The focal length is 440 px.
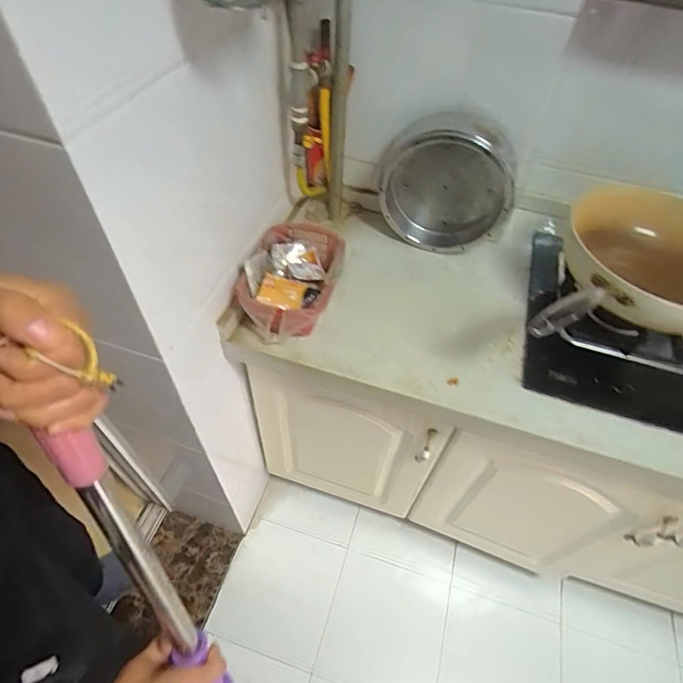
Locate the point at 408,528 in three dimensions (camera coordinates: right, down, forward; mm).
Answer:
(198, 546, 1284)

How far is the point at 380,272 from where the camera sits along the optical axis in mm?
865

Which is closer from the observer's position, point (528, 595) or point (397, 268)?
point (397, 268)

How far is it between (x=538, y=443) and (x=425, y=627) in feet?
2.610

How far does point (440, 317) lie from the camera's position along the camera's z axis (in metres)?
0.789

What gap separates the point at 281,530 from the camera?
1.283 meters

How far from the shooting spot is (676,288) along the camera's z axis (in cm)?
76.7

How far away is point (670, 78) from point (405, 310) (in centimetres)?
60.5

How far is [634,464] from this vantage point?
2.067 ft

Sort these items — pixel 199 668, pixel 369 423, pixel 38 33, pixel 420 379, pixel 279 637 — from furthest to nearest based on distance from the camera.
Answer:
pixel 279 637 → pixel 369 423 → pixel 420 379 → pixel 199 668 → pixel 38 33

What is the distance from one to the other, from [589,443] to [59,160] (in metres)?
0.728

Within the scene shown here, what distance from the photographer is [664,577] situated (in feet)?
3.147

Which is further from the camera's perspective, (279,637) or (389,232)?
(279,637)

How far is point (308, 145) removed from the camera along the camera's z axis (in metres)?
0.716

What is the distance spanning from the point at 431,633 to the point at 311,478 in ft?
1.697

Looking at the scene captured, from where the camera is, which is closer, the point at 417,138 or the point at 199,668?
the point at 199,668

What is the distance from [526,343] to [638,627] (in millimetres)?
924

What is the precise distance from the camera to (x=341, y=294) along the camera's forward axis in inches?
31.61

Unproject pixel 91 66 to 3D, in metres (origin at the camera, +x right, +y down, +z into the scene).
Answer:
(-0.243, -0.268, 0.428)

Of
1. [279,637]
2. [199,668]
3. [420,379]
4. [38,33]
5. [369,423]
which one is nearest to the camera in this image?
[38,33]

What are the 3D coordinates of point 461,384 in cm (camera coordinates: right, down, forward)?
(19.3, 6.8, 70.3)

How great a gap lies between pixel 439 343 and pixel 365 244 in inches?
11.22

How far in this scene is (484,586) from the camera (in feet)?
3.967
